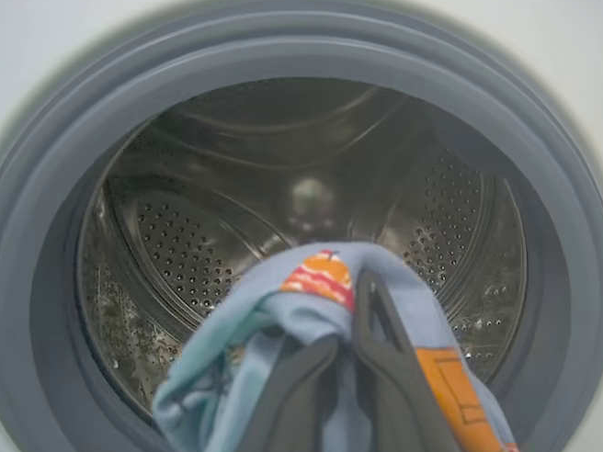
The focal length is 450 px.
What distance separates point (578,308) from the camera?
roughly 22.6 cm
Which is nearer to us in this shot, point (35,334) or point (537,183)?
point (537,183)
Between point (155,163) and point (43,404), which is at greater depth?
point (155,163)
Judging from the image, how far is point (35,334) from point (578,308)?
roughly 27.7 cm
